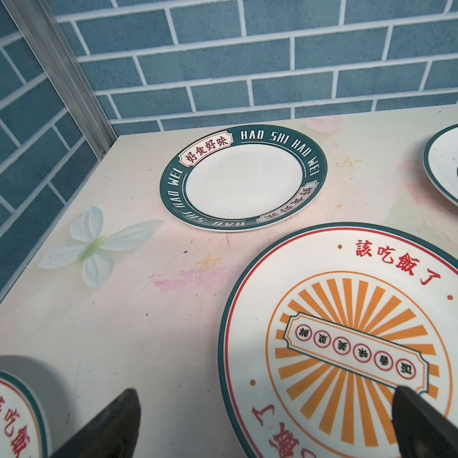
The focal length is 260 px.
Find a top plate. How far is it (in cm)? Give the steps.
Position in the image: (244, 177)
Opposite edges: (160, 194), (326, 161)
Span in pixels = √((326 − 160)² + (194 − 161)²) = 169 px
Real span ≈ 18.4 cm
Distance = focal length × real span ÷ span in pixels = 260 × 18.4 ÷ 169 = 28.3 cm
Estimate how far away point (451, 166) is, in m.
0.268
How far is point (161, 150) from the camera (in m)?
0.363
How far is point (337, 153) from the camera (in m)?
0.316
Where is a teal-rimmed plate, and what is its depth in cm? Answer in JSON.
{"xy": [356, 312], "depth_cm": 18.4}
